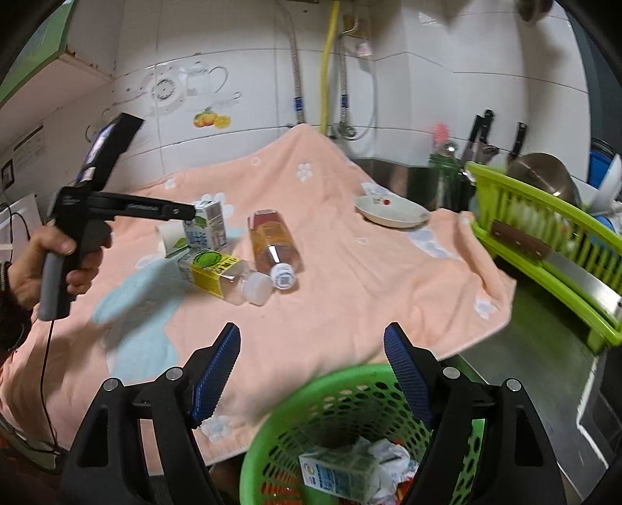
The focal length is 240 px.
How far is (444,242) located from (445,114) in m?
0.470

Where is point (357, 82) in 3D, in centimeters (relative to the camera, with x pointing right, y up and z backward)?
(14.7, 56.2, -57.2)

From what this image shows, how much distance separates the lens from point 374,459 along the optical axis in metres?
0.235

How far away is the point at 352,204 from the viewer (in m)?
0.580

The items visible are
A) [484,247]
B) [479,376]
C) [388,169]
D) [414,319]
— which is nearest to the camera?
[479,376]

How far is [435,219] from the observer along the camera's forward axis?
49.9 cm

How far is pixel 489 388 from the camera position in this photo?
64 mm

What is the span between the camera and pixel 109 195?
0.483 ft

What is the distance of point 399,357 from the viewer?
9.5 cm

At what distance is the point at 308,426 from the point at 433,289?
0.251 meters

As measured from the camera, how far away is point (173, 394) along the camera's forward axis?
61mm

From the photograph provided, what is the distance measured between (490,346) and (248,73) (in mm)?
764

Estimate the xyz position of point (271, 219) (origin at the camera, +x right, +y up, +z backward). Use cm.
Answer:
(-6.2, 7.3, -38.5)

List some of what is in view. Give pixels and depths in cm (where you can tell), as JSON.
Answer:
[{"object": "white milk carton", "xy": [208, 225], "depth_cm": 34.5}, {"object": "yellow-green labelled bottle", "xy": [218, 272], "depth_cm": 29.6}, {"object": "steel counter", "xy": [544, 373]}, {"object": "peach towel", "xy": [350, 303], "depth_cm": 29.7}, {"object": "small plate", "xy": [393, 212], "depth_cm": 56.9}, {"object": "green dish rack", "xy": [544, 233]}]

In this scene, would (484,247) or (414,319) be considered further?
(484,247)

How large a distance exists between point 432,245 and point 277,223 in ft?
1.005

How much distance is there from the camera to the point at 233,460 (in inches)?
7.99

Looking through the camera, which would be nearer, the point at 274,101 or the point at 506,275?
the point at 506,275
